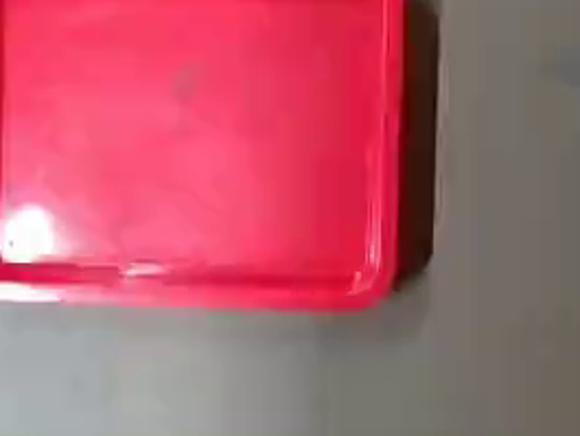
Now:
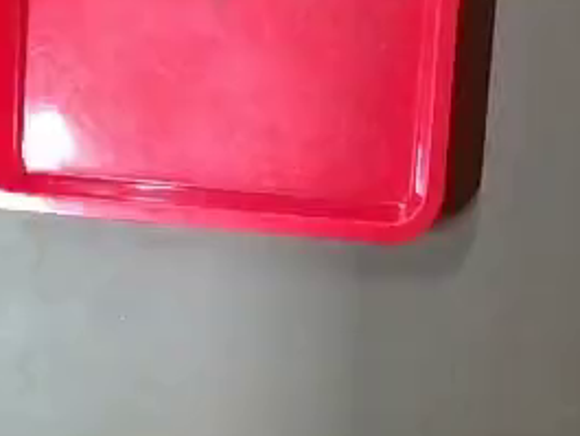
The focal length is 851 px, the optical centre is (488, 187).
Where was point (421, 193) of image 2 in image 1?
[376, 260]
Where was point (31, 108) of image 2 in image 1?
[7, 203]
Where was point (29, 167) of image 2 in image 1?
[6, 258]
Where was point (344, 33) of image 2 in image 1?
[299, 117]
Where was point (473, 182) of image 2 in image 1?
[426, 248]
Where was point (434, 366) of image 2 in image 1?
[400, 428]
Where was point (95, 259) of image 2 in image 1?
[71, 343]
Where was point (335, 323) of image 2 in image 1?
[303, 391]
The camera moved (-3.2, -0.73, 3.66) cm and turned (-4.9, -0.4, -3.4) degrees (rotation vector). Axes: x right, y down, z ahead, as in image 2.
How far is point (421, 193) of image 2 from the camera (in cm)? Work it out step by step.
Match in image 1: (376, 260)
Lens distortion: small
With the camera's turn undone = (376, 260) rotated by (4.9, 0.4, 3.4) degrees = (380, 180)
Shift in x = 380 − 421 = -41 px
Pixels from centre = 380 − 488 = -108 px
Depth = (focal length × move right − pixels from centre × move ahead) / shift = (851 × (-3.2) − (-108) × 3.66) / (-41) = (-2723.2 − (-395.28)) / (-41) = -2327.92 / (-41) = 56.8 cm
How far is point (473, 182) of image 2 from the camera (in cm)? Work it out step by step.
Match in image 1: (426, 248)
Lens distortion: small
With the camera's turn undone = (426, 248) rotated by (4.9, 0.4, 3.4) degrees = (431, 172)
Shift in x = 431 − 473 = -42 px
Pixels from centre = 431 − 488 = -57 px
Depth = (focal length × move right − pixels from centre × move ahead) / shift = (851 × (-3.2) − (-57) × 3.66) / (-42) = (-2723.2 − (-208.62)) / (-42) = -2514.58 / (-42) = 59.9 cm
